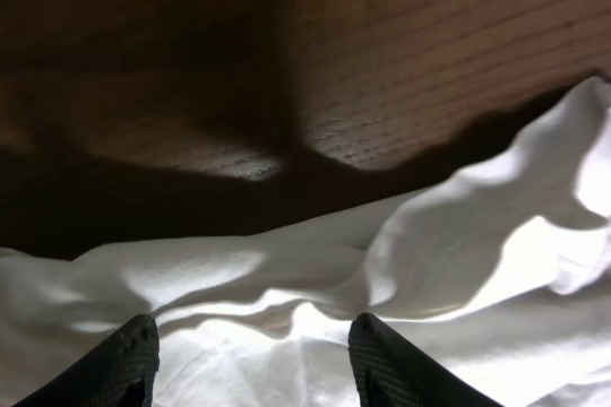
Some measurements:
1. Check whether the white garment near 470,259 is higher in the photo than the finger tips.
Yes
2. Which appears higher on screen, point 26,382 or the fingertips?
The fingertips
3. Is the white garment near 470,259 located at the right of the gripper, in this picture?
Yes
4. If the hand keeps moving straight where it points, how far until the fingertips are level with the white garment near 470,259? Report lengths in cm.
Approximately 1.4 centimetres
